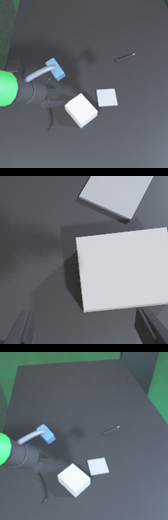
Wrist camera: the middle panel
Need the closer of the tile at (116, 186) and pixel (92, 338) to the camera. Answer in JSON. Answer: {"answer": "pixel (92, 338)"}
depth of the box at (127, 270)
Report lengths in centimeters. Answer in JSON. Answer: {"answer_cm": 22.2}
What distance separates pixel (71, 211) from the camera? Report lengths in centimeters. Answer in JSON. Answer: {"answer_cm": 29.0}
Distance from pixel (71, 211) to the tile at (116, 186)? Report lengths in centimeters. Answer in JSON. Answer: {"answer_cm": 6.9}
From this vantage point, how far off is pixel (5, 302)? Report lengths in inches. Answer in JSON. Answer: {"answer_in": 10.1}
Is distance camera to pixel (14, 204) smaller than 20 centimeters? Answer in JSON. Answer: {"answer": false}
